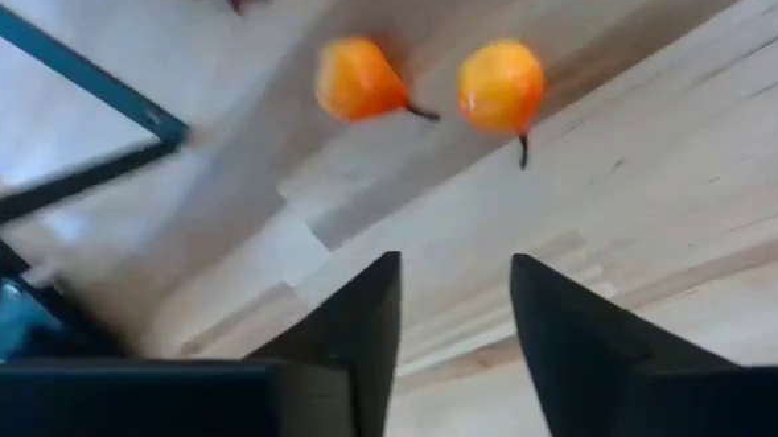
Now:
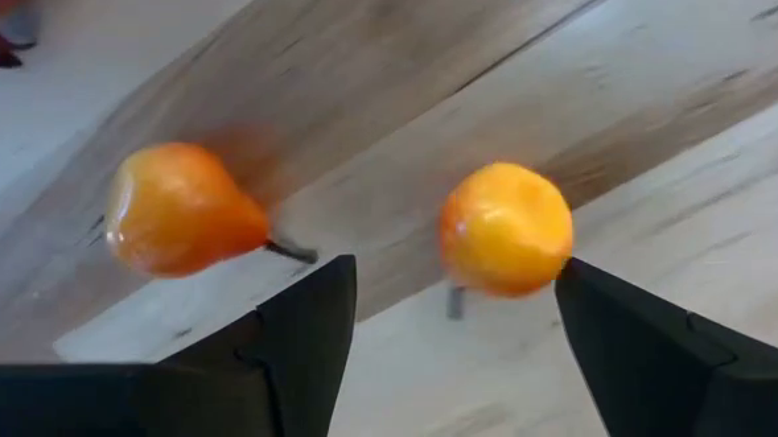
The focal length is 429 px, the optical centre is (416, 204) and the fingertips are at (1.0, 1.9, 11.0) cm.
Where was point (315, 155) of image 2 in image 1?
[439, 41]
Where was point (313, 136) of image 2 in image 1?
[438, 28]
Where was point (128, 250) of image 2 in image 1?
[331, 104]
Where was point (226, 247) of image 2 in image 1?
[385, 107]
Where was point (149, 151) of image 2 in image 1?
[338, 44]
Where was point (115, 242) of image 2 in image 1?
[322, 100]
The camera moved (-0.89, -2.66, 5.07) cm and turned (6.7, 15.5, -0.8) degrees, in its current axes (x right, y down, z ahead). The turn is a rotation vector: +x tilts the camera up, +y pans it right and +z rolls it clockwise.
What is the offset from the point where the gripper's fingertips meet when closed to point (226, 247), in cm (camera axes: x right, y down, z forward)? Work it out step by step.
Match in image 1: (385, 107)
Lens distortion: small
With the camera's turn undone = (385, 107) rotated by (-6.7, -15.5, 0.8) degrees = (266, 154)
Shift in y = 154 - 247 = -93 px
Pixels from centre = 154 - 204 = -50 px
Depth = (focal length * move down - pixels from centre * move ahead) / shift = (429 * (-2.66) - (-50) * 5.07) / (-93) = (-1141.14 - (-253.5)) / (-93) = -887.64 / (-93) = 9.5 cm
Right of the camera = (x - centre x) * depth / focal length = (226 - 416) * 9.5 / 429 = -4.2 cm
Down from the camera = (y - centre y) * depth / focal length = (247 - 204) * 9.5 / 429 = 1.0 cm
From the fingertips = (right, down, depth) - fingertips = (-4.2, 1.0, 9.5) - (1.0, 1.9, 11.0) = (-5.2, -0.9, -1.5) cm
If I closed now, would that point be between the fingertips? no
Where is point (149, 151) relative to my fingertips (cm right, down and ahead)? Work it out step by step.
Match in image 1: (338, 44)
Lens distortion: small
With the camera's turn undone = (338, 44) rotated by (-6.7, -15.5, 0.8) degrees = (216, 86)
Shift in x = 216 - 149 = 67 px
Pixels from centre = 216 - 416 = -200 px
Depth = (focal length * move right - pixels from centre * move ahead) / shift = (429 * (-0.89) - (-200) * 5.07) / 67 = (-381.81 - (-1014)) / 67 = 632.19 / 67 = 9.4 cm
Right of the camera = (x - centre x) * depth / focal length = (149 - 416) * 9.4 / 429 = -5.9 cm
Down from the camera = (y - centre y) * depth / focal length = (151 - 204) * 9.4 / 429 = -1.2 cm
From the fingertips = (right, down, depth) - fingertips = (-5.9, -1.2, 9.4) - (1.0, 1.9, 11.0) = (-6.9, -3.1, -1.6) cm
If I closed now, would that point be between the fingertips? no
